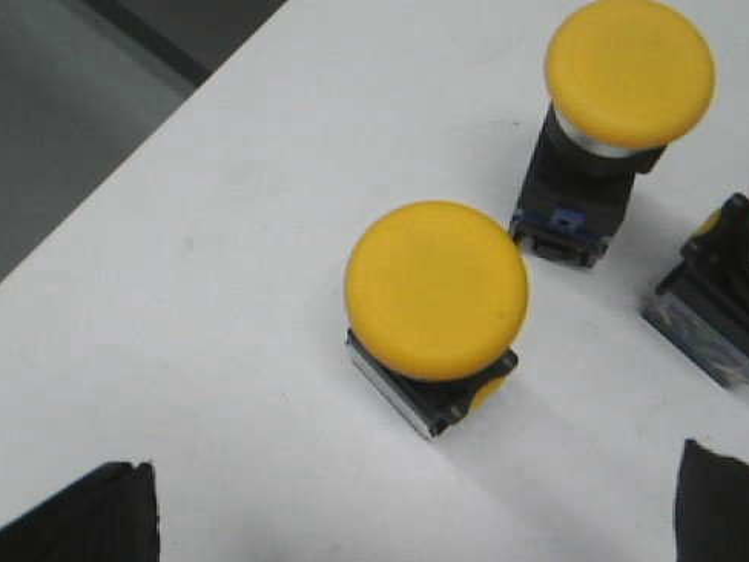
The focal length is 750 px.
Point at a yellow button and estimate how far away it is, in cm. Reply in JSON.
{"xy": [436, 277], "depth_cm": 15.7}
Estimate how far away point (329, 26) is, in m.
0.261
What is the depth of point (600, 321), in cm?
23.3
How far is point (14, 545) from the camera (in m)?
0.079
